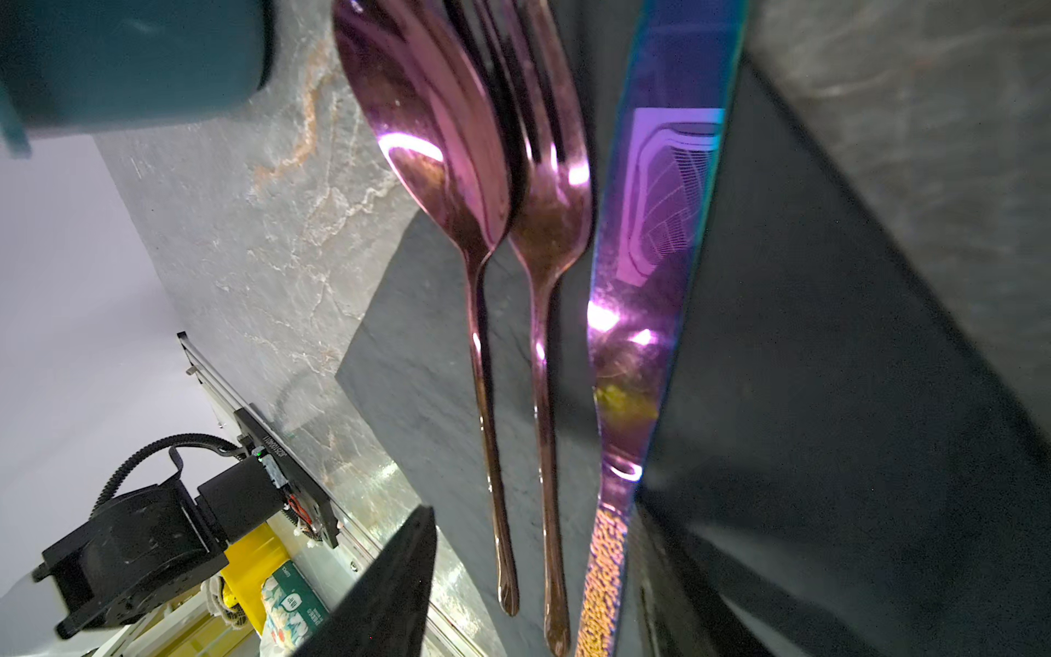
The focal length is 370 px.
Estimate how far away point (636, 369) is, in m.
0.080
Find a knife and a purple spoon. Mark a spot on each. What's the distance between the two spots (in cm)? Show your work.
Knife: pixel (687, 39), depth ≈ 5.4 cm
Purple spoon: pixel (417, 87), depth ≈ 7.1 cm
Gap in the image plane ≈ 4.5 cm
Depth gap = 7.1 − 5.4 = 1.7 cm
Distance = √(gap in the image plane² + depth gap²) = √(4.5² + 1.7²) = 4.8 cm
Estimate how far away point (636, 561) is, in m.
0.077
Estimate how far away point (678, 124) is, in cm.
5.9
